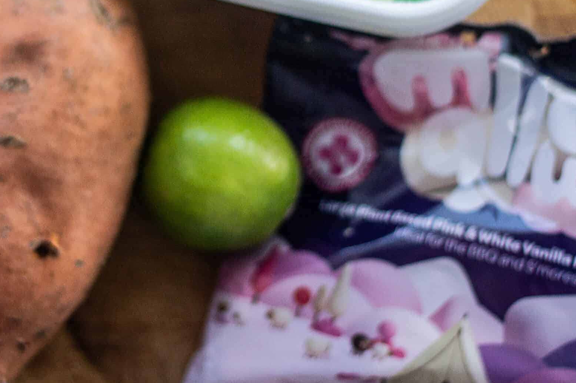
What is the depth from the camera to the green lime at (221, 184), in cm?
53.9
